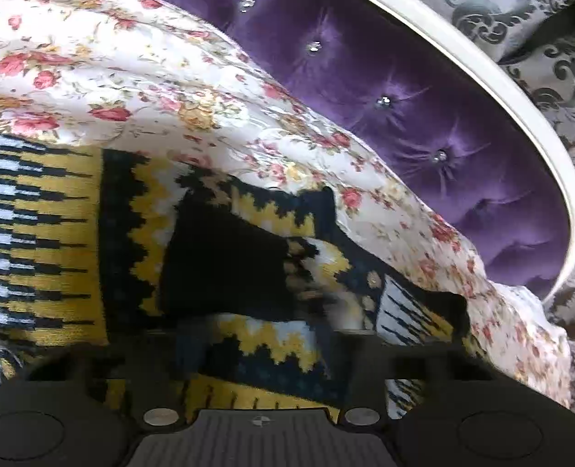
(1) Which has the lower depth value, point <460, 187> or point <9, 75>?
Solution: point <9, 75>
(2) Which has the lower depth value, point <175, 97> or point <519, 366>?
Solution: point <175, 97>
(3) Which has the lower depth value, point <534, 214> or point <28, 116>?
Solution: point <28, 116>
